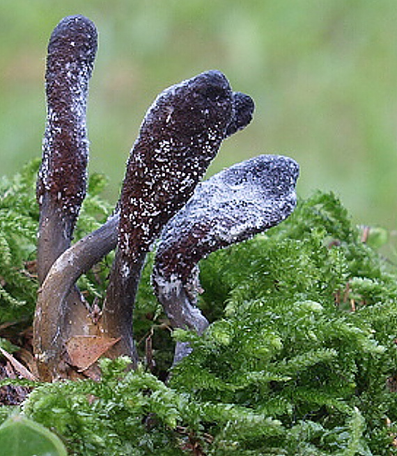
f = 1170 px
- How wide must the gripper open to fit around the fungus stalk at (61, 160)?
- 0.8 cm.
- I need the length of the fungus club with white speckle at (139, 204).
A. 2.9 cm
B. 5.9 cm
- B
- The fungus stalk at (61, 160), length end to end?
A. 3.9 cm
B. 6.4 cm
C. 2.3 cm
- B
